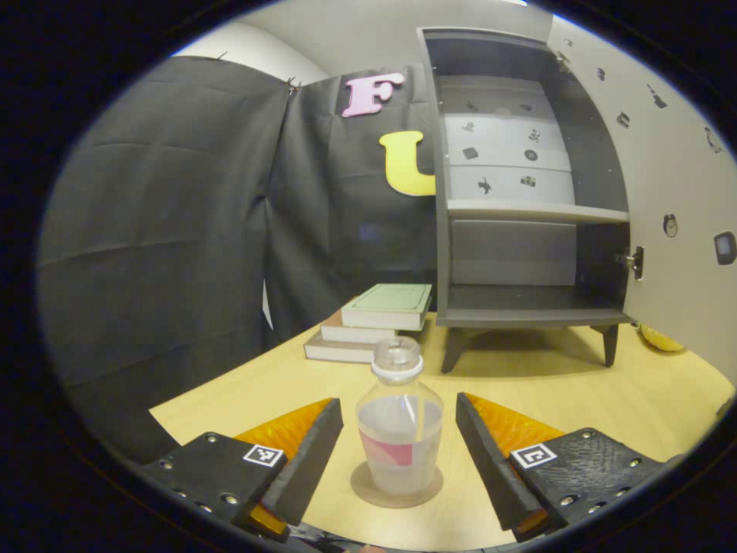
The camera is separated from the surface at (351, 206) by 89.9 centimetres.
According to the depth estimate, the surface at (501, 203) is 33.2 centimetres from the camera.
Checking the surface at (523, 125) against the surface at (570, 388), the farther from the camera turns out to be the surface at (523, 125).
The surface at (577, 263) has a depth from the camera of 49.1 centimetres.
